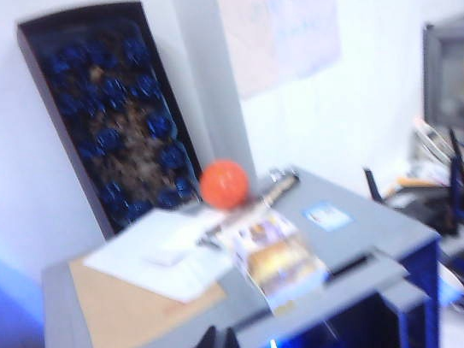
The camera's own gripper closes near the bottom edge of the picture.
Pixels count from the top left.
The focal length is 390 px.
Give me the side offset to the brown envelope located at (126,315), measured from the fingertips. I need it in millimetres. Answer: Just about 141 mm to the left.
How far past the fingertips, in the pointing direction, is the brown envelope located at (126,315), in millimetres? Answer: The brown envelope located at (126,315): 241 mm.
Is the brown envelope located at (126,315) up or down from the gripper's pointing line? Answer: Move the gripper down.
